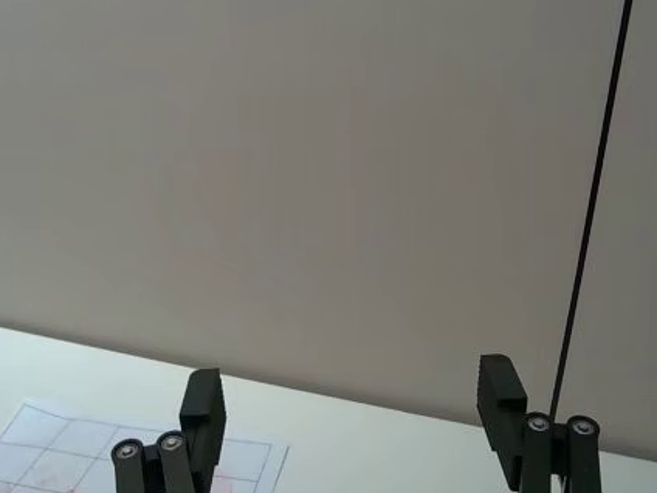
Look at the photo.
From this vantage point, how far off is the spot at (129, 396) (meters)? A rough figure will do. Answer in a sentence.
The distance from the camera to the spot at (129, 396) is 0.48m.
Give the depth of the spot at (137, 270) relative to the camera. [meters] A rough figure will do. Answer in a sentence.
The camera depth at the spot at (137, 270) is 0.49m.
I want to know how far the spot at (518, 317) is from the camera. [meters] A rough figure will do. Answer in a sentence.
The spot at (518, 317) lies at roughly 0.41m from the camera.
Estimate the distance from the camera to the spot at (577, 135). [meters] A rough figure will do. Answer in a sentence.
The distance from the camera to the spot at (577, 135) is 0.35m.
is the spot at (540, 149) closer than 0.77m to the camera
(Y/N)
Y.
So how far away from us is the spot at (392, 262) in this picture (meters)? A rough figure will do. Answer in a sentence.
The z-distance from the camera to the spot at (392, 262) is 0.42m.
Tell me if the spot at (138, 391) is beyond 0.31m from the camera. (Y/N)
Y.
